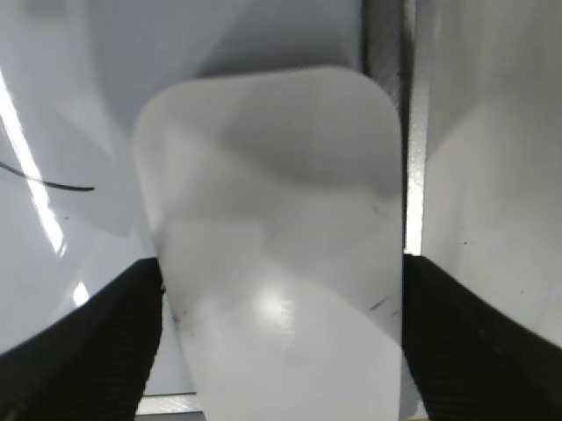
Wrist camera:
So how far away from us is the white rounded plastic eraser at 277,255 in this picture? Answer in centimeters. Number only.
10.9
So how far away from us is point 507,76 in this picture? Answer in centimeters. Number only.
12.5
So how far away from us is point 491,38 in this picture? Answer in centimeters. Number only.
12.0
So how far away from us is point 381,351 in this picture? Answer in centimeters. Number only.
12.1
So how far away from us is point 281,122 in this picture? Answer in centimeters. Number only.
9.9
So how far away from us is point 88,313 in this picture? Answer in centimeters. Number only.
8.8
